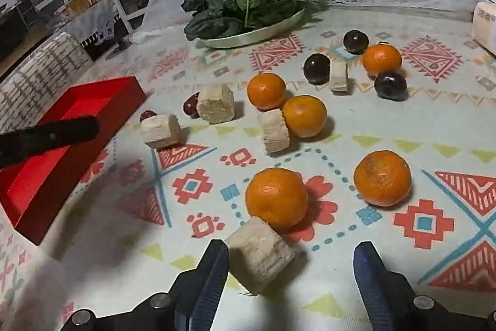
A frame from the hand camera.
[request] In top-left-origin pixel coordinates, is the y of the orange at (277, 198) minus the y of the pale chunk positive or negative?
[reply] negative
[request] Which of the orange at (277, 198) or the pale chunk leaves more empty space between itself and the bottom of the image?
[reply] the orange
